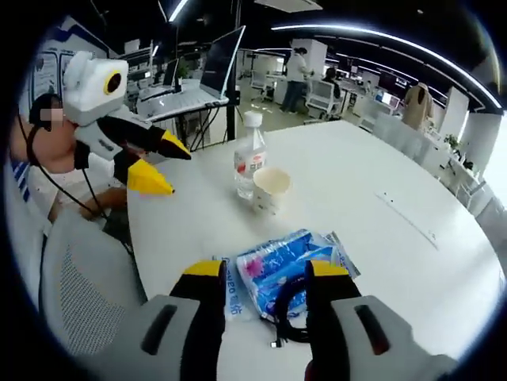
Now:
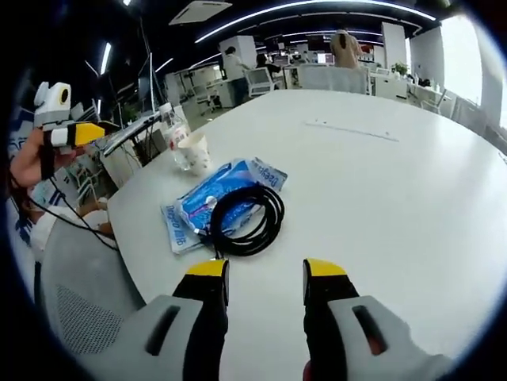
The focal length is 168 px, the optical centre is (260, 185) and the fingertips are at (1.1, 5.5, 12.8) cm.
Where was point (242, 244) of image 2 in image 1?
[301, 332]
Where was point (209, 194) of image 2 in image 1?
[285, 272]
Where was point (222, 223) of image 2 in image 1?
[287, 306]
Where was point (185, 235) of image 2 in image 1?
[241, 302]
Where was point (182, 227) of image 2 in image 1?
[238, 291]
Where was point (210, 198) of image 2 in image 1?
[284, 278]
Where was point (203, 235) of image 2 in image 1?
[269, 321]
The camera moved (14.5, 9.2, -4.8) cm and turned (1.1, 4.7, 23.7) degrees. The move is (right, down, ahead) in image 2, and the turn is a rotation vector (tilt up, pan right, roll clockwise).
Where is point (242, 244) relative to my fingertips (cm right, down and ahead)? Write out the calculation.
In image 1: (301, 332)
Lens distortion: too large to triangulate
Depth by eye ≈ 20.4 cm
Right of the camera ≈ -2.4 cm
Down from the camera ≈ 7.5 cm
From the fingertips = (right, down, depth) − fingertips = (-2.4, 7.5, 20.4) − (1.1, 5.5, 12.8) = (-3.5, 2.0, 7.6) cm
If I closed now, would that point be between the fingertips? no
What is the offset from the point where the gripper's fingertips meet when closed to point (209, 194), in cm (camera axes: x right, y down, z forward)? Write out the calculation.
In image 1: (285, 272)
Lens distortion: too large to triangulate
Depth by eye ≈ 25.6 cm
Right of the camera ≈ -8.1 cm
Down from the camera ≈ 1.3 cm
From the fingertips = (right, down, depth) − fingertips = (-8.1, 1.3, 25.6) − (1.1, 5.5, 12.8) = (-9.2, -4.2, 12.8) cm
If I closed now, would that point be between the fingertips? no
